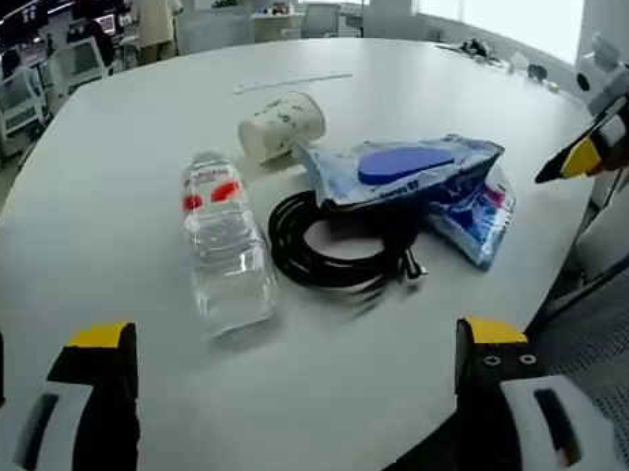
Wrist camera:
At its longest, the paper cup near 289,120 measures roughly 9.6 centimeters.
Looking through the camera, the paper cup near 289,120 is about 30.2 centimeters away.
